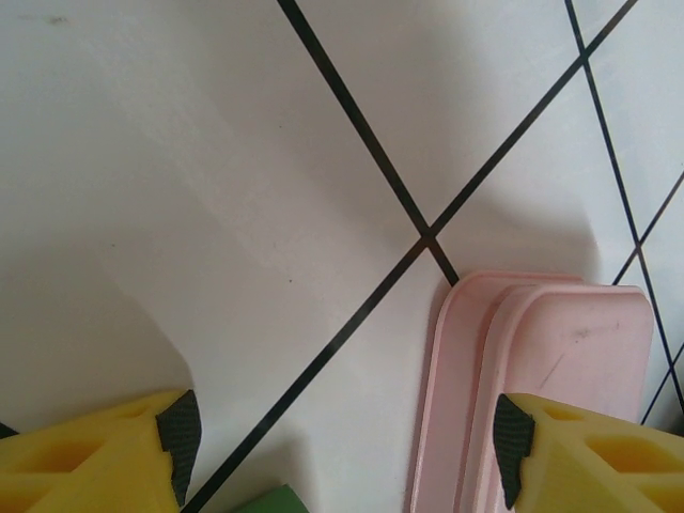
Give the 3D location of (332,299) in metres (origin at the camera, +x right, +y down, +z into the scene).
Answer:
(-0.002, 0.011, 0.111)

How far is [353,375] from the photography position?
0.388 feet

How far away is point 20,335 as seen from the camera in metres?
0.075

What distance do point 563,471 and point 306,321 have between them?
63 millimetres

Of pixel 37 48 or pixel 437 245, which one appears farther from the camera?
pixel 437 245

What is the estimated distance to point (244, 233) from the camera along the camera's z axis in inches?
3.76

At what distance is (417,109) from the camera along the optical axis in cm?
11.8

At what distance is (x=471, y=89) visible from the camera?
12.8cm

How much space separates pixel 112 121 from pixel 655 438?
111 mm

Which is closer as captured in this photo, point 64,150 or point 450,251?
point 64,150

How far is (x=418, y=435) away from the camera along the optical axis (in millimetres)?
137

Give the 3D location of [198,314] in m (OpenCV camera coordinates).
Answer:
(-0.031, 0.012, 0.092)

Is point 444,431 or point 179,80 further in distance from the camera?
point 444,431

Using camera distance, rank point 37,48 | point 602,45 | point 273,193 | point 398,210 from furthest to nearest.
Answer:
point 602,45, point 398,210, point 273,193, point 37,48

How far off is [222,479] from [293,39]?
10.5 cm

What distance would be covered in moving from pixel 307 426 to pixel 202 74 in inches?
3.49

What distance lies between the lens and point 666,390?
249 millimetres

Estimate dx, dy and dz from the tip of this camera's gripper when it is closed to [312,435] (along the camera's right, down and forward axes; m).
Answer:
(-0.009, 0.013, 0.020)

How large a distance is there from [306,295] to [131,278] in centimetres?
4.0

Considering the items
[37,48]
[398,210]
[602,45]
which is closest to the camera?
[37,48]

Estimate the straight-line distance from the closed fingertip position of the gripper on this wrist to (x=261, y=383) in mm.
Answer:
23

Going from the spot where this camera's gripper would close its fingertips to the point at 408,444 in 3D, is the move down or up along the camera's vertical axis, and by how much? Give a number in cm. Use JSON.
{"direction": "down", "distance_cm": 2.5}

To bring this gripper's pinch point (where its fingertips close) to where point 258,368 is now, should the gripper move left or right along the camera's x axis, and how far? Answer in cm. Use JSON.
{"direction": "left", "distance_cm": 2.1}

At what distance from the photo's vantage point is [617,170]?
0.598 ft

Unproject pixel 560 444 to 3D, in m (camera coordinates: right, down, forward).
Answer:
(0.036, 0.030, 0.068)

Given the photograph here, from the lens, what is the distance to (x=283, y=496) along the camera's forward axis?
0.108m
